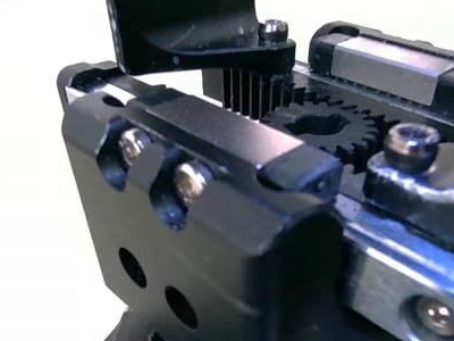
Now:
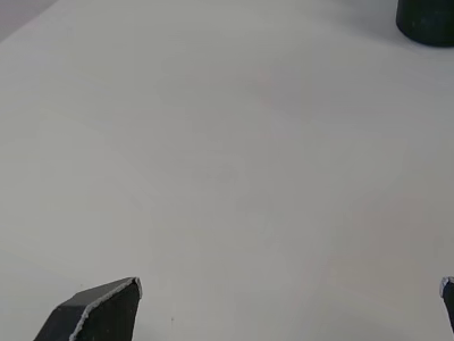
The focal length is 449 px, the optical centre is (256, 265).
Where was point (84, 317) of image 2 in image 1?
on the gripper
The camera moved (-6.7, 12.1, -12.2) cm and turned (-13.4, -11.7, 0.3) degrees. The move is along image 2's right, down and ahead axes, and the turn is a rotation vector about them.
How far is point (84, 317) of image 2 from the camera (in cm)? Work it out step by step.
Match in image 1: it moves with the camera, so can't triangulate
Depth ≈ 7.2 cm
